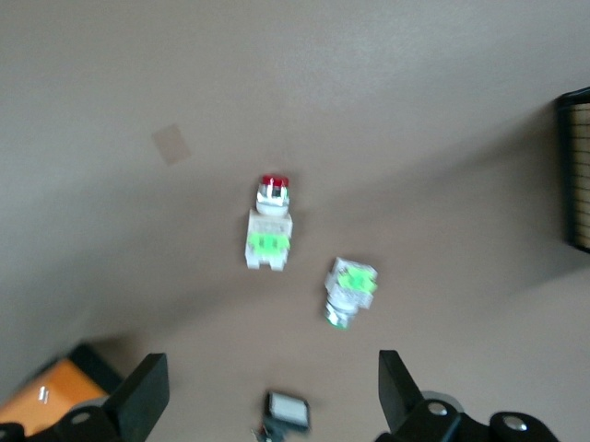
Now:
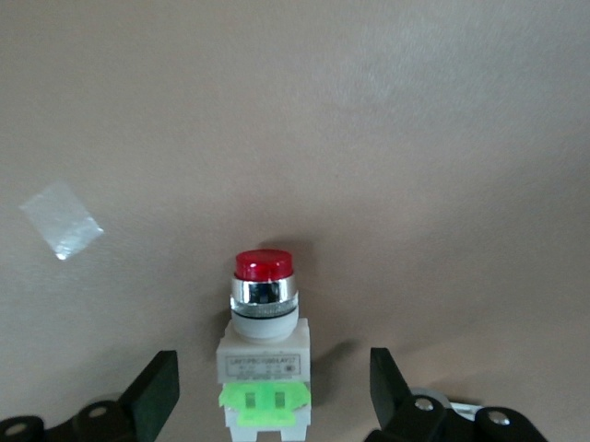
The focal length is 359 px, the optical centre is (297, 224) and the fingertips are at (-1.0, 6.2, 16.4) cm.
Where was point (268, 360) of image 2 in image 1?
[272, 225]
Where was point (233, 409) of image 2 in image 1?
[252, 245]
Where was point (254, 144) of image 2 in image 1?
[278, 121]
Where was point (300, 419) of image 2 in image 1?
[281, 256]
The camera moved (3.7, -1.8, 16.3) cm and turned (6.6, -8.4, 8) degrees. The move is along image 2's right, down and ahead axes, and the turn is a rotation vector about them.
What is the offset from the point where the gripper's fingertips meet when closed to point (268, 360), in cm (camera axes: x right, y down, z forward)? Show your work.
In image 1: (272, 225)
Lens distortion: small
With the camera's turn undone = (272, 225) rotated by (-6.6, 8.4, -8) degrees = (328, 266)
Shift in y = 266 − 360 = -94 px
Pixels from centre = 266 − 224 = 42 px
Depth = (focal length × move down − pixels from centre × move ahead) / shift = (359 × (-1.8) − 42 × 16.3) / (-94) = (-646.2 − 684.6) / (-94) = -1330.8 / (-94) = 14.2 cm
Right of the camera = (x − centre x) × depth / focal length = (268 − 297) × 14.2 / 359 = -1.1 cm
Down from the camera = (y − centre y) × depth / focal length = (360 − 224) × 14.2 / 359 = 5.4 cm
From the fingertips = (right, down, depth) − fingertips = (-1.1, 5.4, 14.2) − (-1.0, 6.2, 16.4) = (-0.1, -0.8, -2.2) cm
Would the fingertips close on that exact spot? maybe
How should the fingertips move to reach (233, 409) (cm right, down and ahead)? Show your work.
In image 1: (252, 245)
Lens distortion: small
With the camera's turn undone = (252, 245) rotated by (-6.6, 8.4, -8) degrees = (311, 289)
Shift in y = 289 − 409 = -120 px
Pixels from centre = 289 − 224 = 65 px
Depth = (focal length × move down − pixels from centre × move ahead) / shift = (359 × (-1.8) − 65 × 16.3) / (-120) = (-646.2 − 1059.5) / (-120) = -1705.7 / (-120) = 14.2 cm
Right of the camera = (x − centre x) × depth / focal length = (233 − 297) × 14.2 / 359 = -2.5 cm
Down from the camera = (y − centre y) × depth / focal length = (409 − 224) × 14.2 / 359 = 7.3 cm
From the fingertips = (right, down, depth) − fingertips = (-2.5, 7.3, 14.2) − (-1.0, 6.2, 16.4) = (-1.5, 1.1, -2.2) cm
Would the fingertips close on that exact spot? yes
